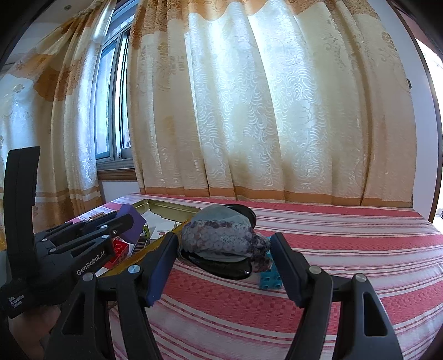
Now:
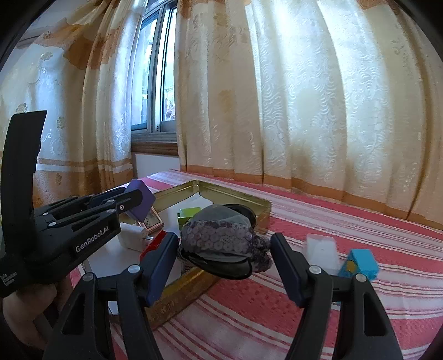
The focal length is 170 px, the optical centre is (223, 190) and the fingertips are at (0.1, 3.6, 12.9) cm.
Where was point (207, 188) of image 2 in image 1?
[156, 205]
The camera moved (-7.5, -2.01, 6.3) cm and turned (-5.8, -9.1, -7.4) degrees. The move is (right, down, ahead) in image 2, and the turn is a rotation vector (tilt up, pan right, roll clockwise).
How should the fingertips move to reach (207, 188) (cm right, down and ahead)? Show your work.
In image 1: (156, 205)
Lens distortion: too large to triangulate
Depth by eye ~ 38.2 cm
Right of the camera = (x - centre x) * depth / focal length = (207 - 223) * 38.2 / 170 = -3.6 cm
Down from the camera = (y - centre y) * depth / focal length = (188 - 190) * 38.2 / 170 = -0.4 cm
From the fingertips = (right, down, depth) - fingertips = (-3.6, -0.4, 38.2) - (0.1, 3.6, 12.9) = (-3.7, -4.0, 25.3) cm
If I closed now, would that point be between the fingertips? no
